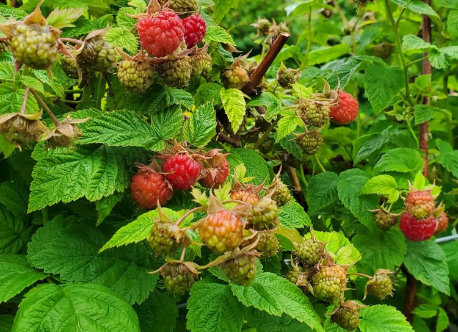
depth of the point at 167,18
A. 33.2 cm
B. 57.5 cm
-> A. 33.2 cm
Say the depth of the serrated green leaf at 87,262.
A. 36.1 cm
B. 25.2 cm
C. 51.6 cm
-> A. 36.1 cm
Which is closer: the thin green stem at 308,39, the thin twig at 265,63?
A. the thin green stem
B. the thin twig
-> B. the thin twig
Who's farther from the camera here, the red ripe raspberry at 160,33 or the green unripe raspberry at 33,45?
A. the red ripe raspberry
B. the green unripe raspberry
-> A. the red ripe raspberry
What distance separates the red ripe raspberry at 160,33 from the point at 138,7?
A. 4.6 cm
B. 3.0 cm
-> A. 4.6 cm
